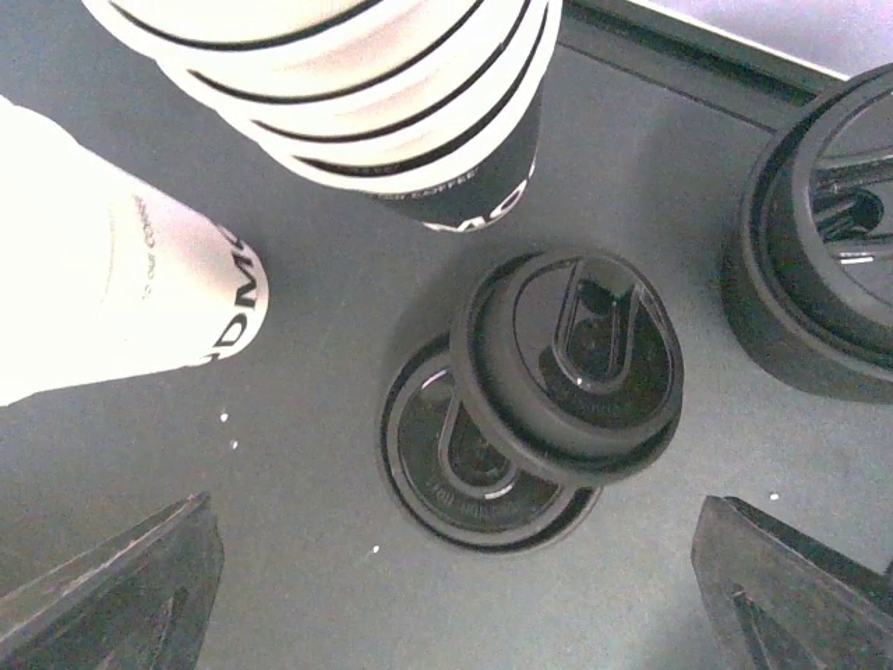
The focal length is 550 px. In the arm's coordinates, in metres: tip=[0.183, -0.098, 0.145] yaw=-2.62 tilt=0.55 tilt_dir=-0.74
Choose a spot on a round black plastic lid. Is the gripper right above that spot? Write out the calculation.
Round black plastic lid: pixel (456, 482)
Where the gripper would land: (501, 457)
Error right in the image ~ -0.017 m
Error up in the image ~ -0.012 m
Image right, in the arm's axes = (cos(yaw), sin(yaw)) = (cos(-2.62), sin(-2.62)) = (-0.867, -0.498)
Image up, in the arm's axes = (-sin(yaw), cos(yaw)) = (0.498, -0.867)
Move = error right * image right + error up * image up = -0.017 * (-0.867, -0.498) + (-0.012) * (0.498, -0.867) = (0.009, 0.019) m
Target = tip + move = (0.183, -0.098) + (0.009, 0.019) = (0.192, -0.079) m
Length of the move = sqrt(0.009**2 + 0.019**2) = 0.021 m
Lined up (within 0.02 m)? 0.021 >= 0.02, so no
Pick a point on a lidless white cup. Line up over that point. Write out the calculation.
Lidless white cup: pixel (137, 286)
Where the gripper would land: (501, 457)
Error right in the image ~ -0.107 m
Error up in the image ~ 0.053 m
Image right, in the arm's axes = (cos(yaw), sin(yaw)) = (cos(-2.62), sin(-2.62)) = (-0.867, -0.498)
Image up, in the arm's axes = (-sin(yaw), cos(yaw)) = (0.498, -0.867)
Move = error right * image right + error up * image up = -0.107 * (-0.867, -0.498) + 0.053 * (0.498, -0.867) = (0.119, 0.007) m
Target = tip + move = (0.183, -0.098) + (0.119, 0.007) = (0.302, -0.091) m
Length of the move = sqrt(0.119**2 + 0.007**2) = 0.119 m
Already lined up (within 0.02 m)? 0.119 >= 0.02, so no
